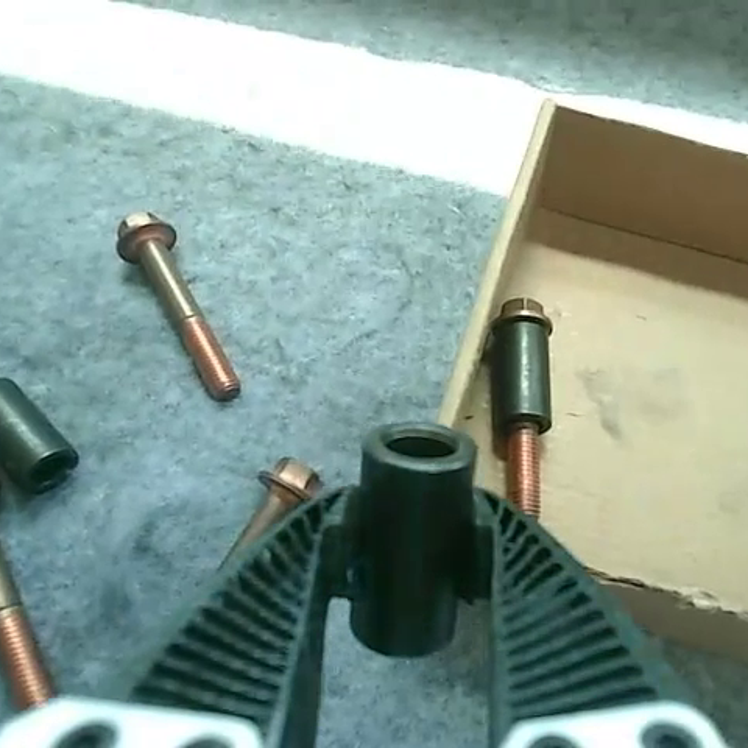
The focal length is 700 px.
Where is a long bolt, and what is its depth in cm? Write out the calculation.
Pixel: (521, 328)
Edges: (493, 407), (550, 407)
Size in the image = 550 - 493 = 57 px
True size ≈ 1.8 cm
Distance = focal length × true size / size in the image = 700 × 1.8 / 57 = 22.1 cm
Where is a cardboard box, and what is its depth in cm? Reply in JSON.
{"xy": [731, 295], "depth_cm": 26.6}
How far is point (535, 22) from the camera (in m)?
0.342
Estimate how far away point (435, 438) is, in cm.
12.2
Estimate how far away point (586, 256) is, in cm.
27.0
